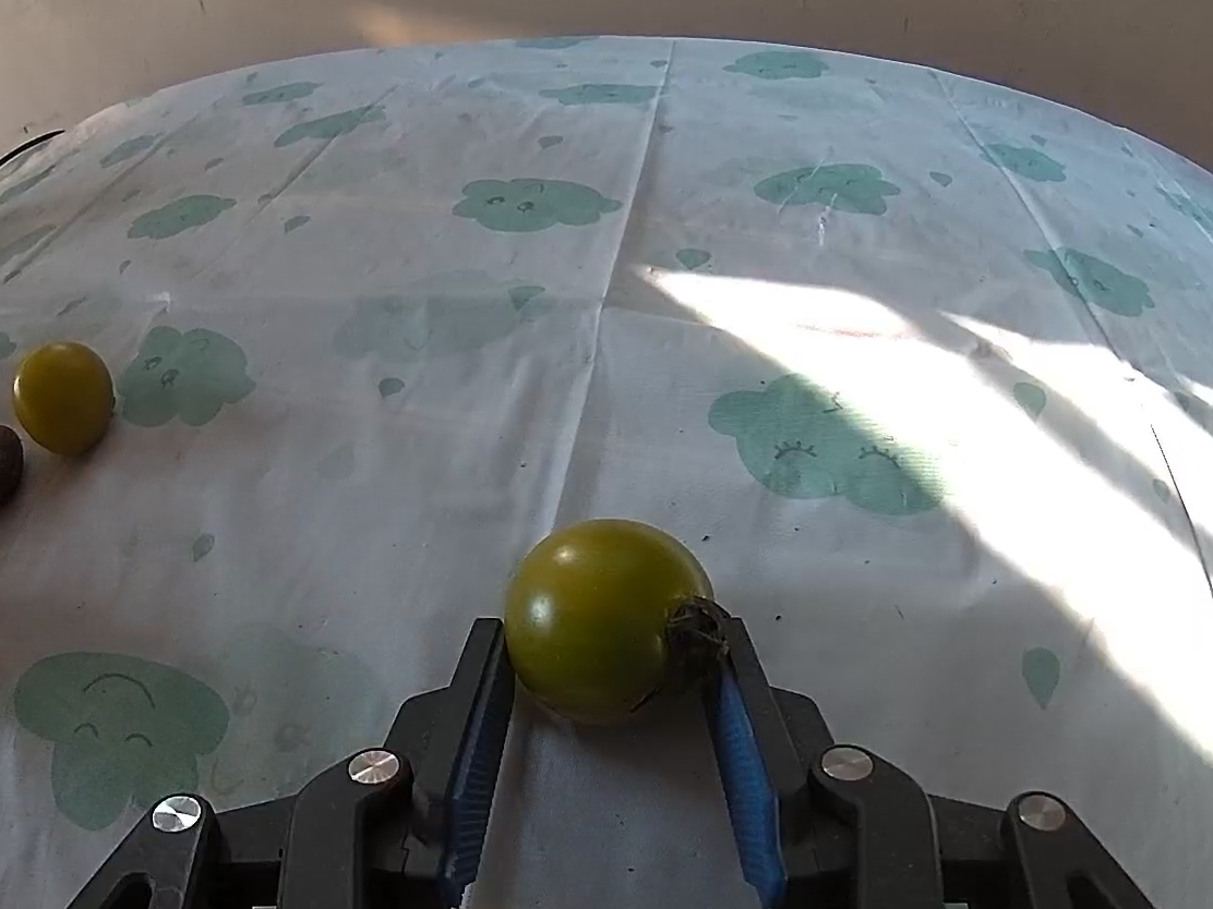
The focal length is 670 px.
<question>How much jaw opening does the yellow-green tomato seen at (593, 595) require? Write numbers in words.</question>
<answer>three centimetres</answer>
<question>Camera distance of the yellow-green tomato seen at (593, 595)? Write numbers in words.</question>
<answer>ten centimetres</answer>
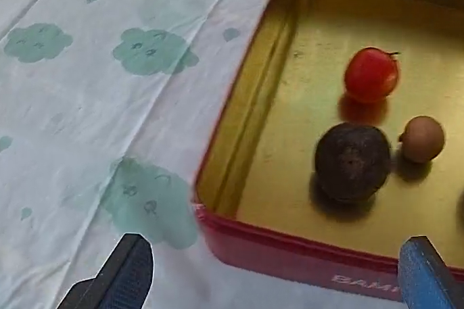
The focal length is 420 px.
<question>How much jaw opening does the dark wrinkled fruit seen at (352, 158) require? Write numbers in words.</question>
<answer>four centimetres</answer>
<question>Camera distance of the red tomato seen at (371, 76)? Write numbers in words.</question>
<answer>twenty-three centimetres</answer>
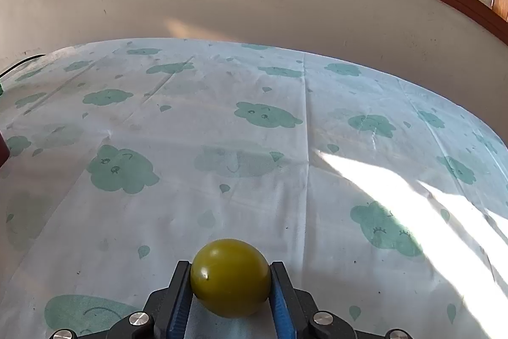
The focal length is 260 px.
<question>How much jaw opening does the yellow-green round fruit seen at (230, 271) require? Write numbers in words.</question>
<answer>three centimetres</answer>
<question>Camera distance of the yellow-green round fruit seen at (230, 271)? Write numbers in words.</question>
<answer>ten centimetres</answer>
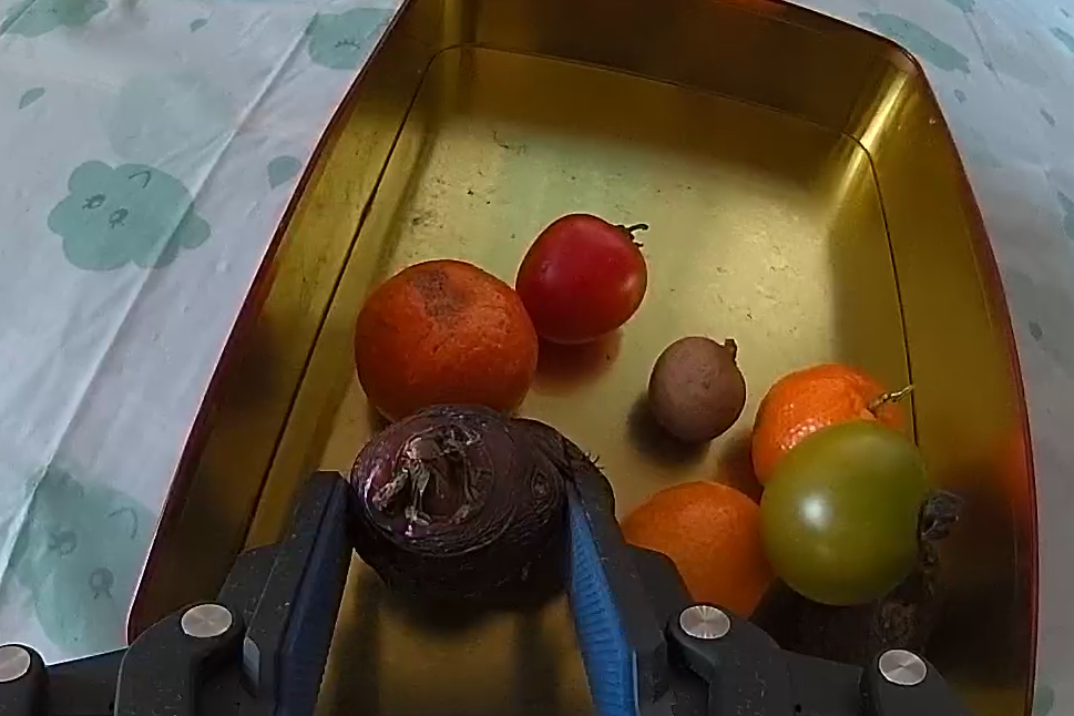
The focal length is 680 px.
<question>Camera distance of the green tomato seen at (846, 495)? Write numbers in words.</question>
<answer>ten centimetres</answer>
